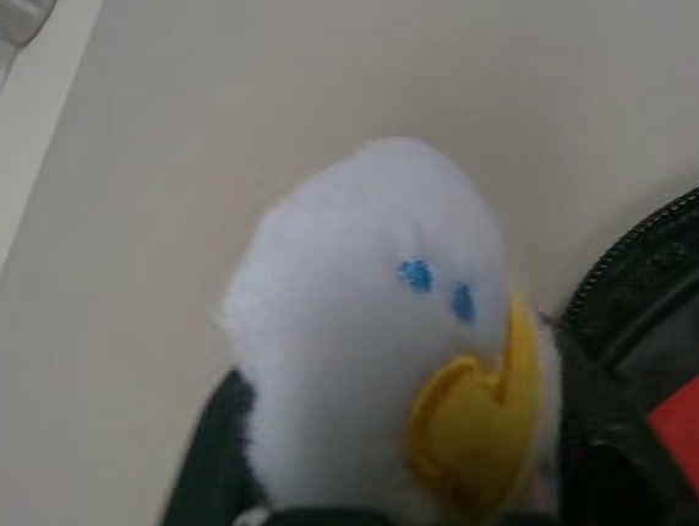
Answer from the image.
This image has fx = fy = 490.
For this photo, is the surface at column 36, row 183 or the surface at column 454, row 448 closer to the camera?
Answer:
The surface at column 454, row 448
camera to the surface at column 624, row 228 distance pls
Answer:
Roughly 12 centimeters
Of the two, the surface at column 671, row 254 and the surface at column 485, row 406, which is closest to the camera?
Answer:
The surface at column 485, row 406
